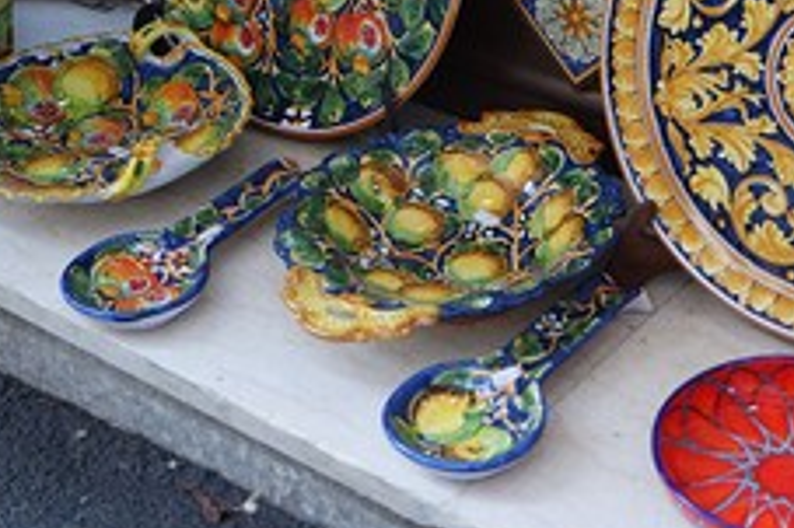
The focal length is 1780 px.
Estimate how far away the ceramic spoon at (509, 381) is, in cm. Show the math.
Edges: (382, 426), (636, 295)
Actual size across the view ~ 22.5 cm
Size in pixels = sqrt((636 - 382)**2 + (426 - 295)**2) = 286 px
Depth = focal length * actual size / size in pixels = 1780 * 22.5 / 286 = 140.0 cm
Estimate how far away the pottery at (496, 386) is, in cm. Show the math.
Edges: (380, 422), (636, 295)
Actual size across the view ~ 22.4 cm
Size in pixels = sqrt((636 - 380)**2 + (422 - 295)**2) = 286 px
Depth = focal length * actual size / size in pixels = 1780 * 22.4 / 286 = 139.4 cm
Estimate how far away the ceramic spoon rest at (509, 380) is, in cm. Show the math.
Edges: (383, 430), (636, 297)
Actual size across the view ~ 22.5 cm
Size in pixels = sqrt((636 - 383)**2 + (430 - 297)**2) = 286 px
Depth = focal length * actual size / size in pixels = 1780 * 22.5 / 286 = 140.0 cm
